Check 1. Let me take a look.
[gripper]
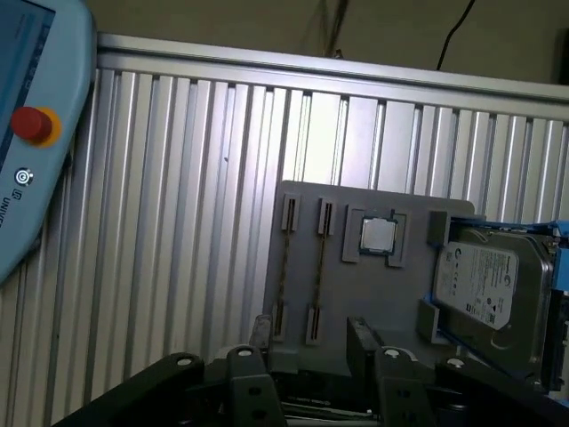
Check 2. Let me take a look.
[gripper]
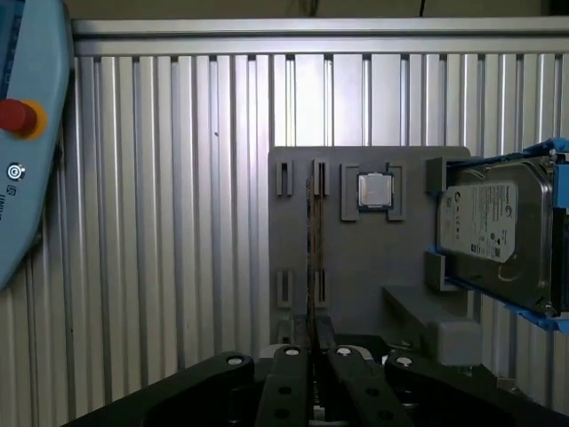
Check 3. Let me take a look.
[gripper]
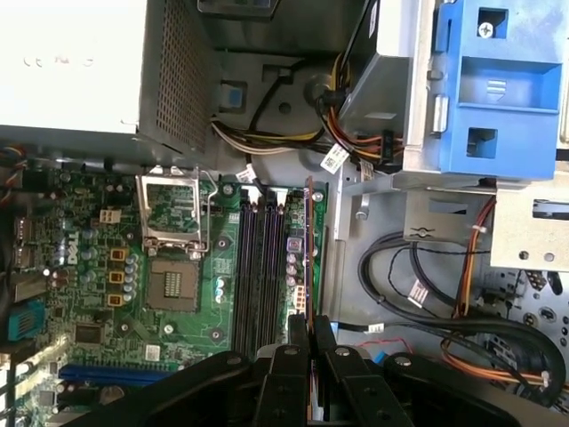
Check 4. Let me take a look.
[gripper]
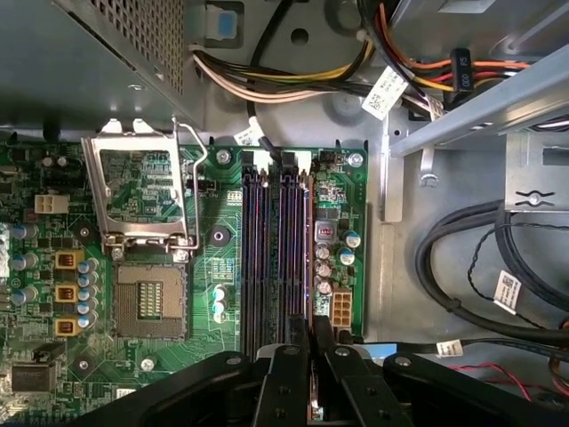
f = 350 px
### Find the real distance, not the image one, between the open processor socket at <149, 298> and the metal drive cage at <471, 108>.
7.0 inches.

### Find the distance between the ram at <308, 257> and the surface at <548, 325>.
5.8 inches.

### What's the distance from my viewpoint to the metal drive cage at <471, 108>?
4.3 inches.

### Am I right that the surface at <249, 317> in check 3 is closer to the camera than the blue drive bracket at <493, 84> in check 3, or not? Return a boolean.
False

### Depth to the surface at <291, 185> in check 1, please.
14.2 inches.

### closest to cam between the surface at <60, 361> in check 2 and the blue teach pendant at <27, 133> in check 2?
The blue teach pendant at <27, 133> in check 2.

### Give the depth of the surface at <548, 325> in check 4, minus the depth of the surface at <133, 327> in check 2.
-6.6 inches.

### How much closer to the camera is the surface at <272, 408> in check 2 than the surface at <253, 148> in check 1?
11.3 inches.

